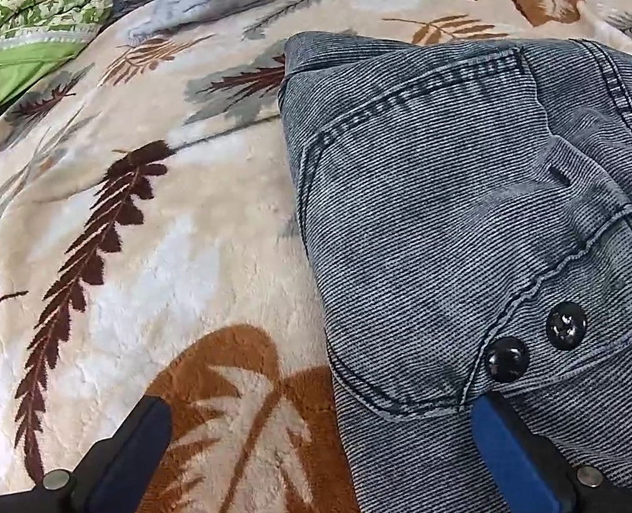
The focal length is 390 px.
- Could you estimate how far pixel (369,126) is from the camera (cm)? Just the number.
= 13.4
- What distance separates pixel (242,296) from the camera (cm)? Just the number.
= 16.2
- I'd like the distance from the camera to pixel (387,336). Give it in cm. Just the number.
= 11.1
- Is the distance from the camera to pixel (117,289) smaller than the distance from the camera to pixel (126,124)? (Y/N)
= Y.
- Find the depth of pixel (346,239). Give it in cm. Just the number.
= 12.8
